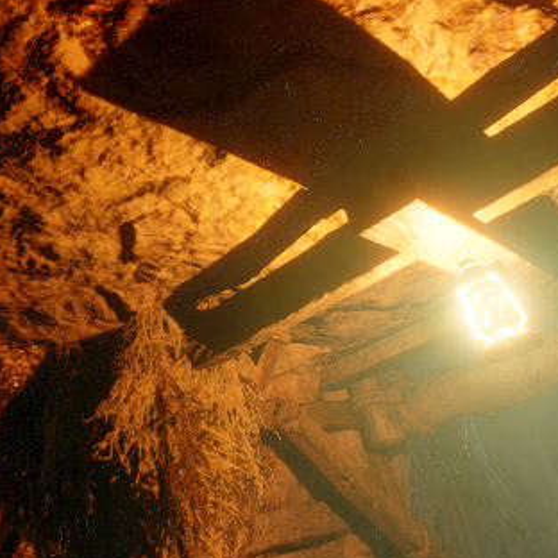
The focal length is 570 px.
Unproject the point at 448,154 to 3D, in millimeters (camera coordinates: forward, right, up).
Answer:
(2886, 810, 625)

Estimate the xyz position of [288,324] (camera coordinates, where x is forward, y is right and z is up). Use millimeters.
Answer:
(3252, 34, -231)

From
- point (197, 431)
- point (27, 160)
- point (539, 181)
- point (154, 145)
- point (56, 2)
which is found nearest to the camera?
point (56, 2)

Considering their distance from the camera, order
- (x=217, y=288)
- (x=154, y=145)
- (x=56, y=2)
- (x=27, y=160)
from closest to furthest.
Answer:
(x=56, y=2) → (x=27, y=160) → (x=154, y=145) → (x=217, y=288)

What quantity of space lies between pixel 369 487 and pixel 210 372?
1.90 meters

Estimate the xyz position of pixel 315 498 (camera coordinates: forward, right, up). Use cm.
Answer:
(503, 25, -173)

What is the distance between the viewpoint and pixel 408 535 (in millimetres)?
4877

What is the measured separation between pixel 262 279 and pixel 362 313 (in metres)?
1.51

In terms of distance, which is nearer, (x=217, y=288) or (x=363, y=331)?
(x=217, y=288)

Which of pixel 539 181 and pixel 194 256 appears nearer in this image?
pixel 539 181

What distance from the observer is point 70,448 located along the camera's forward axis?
3.23 metres

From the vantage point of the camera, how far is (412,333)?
4752 mm

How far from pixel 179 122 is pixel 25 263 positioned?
110 centimetres

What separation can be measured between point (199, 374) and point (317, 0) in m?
2.38

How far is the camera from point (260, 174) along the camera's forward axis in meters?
2.61

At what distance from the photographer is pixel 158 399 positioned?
3.15m

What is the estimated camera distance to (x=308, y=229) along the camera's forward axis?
131 inches

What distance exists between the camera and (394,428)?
16.9 feet

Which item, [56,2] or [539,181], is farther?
[539,181]

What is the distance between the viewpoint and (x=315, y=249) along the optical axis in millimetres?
3085

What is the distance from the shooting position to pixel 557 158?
245cm

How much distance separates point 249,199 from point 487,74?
1.16 meters

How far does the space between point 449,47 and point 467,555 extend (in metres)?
6.22
